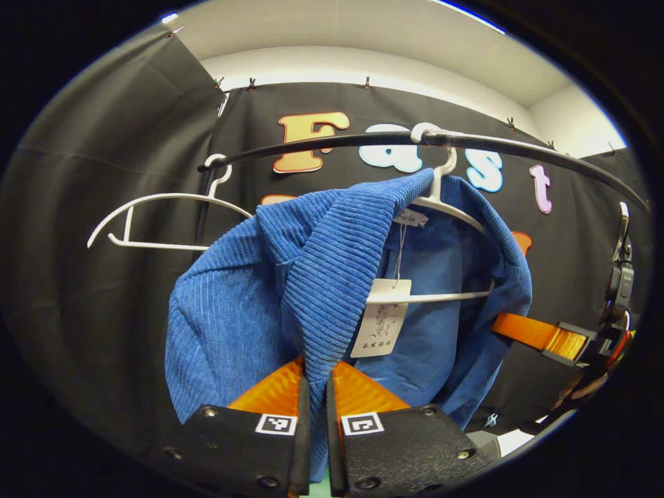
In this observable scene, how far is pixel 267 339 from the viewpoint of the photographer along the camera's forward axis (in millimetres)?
134

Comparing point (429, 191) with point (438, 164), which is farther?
point (438, 164)

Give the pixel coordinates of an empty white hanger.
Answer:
(171, 196)

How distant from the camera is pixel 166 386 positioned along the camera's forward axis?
20.33 inches

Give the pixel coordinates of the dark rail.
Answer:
[501, 145]

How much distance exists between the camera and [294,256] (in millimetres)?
124

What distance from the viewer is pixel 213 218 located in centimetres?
76.2

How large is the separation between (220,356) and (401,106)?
3.383 feet

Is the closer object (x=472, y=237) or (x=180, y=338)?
(x=180, y=338)

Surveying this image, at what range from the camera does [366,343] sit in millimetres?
188

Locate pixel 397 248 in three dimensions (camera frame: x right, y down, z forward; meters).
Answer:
(0.057, 0.000, 0.187)

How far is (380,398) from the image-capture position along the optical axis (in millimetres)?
79

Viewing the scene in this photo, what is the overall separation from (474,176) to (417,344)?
77.2cm

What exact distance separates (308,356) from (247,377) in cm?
5.6

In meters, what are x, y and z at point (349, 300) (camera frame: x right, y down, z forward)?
(0.009, 0.030, 0.110)

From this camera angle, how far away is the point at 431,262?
20.1 centimetres

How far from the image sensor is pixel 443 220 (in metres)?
0.19

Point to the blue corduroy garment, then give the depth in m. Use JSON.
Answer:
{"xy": [238, 311], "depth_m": 0.129}

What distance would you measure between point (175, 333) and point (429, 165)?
2.765ft
